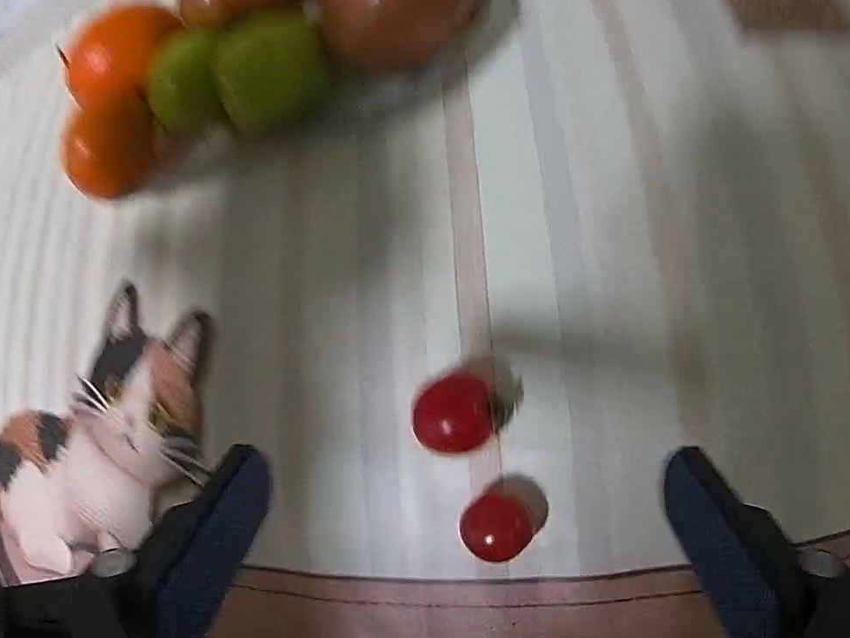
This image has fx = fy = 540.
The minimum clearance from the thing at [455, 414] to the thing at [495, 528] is 0.017m.
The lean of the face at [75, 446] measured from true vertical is 90 deg.
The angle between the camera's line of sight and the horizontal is 68 deg.
